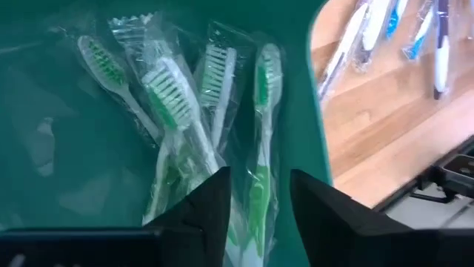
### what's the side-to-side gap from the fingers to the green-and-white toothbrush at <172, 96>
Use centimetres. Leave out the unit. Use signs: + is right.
-3.8

